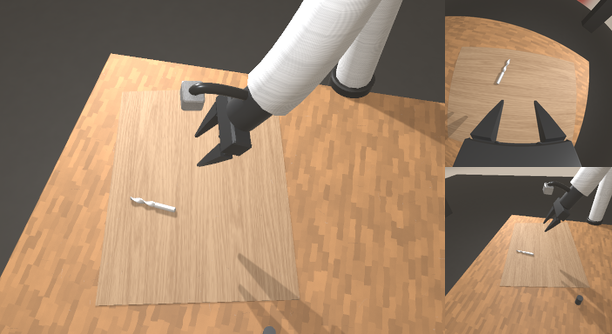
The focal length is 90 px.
**Question:** Would the surface at (x=507, y=18) be farther from the viewpoint than the surface at (x=532, y=123)? Return JSON.
**Answer:** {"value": true}

**Question:** Would the surface at (x=568, y=109) be farther from the viewpoint than the surface at (x=453, y=129)? Return JSON.
**Answer:** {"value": true}

**Question:** What distance separates the surface at (x=510, y=54) from the camera? Measure in cm. Return JSON.
**Answer:** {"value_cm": 28}

**Question:** The surface at (x=502, y=54) is how far from the camera? Measure in cm. Return JSON.
**Answer:** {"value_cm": 27}

**Question:** The surface at (x=460, y=116) closer than 10cm to the lens? Return JSON.
**Answer:** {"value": false}

**Question:** Using depth, how far is the surface at (x=568, y=109) from the surface at (x=507, y=18)? Measure in cm. Return JSON.
**Answer:** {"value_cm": 149}

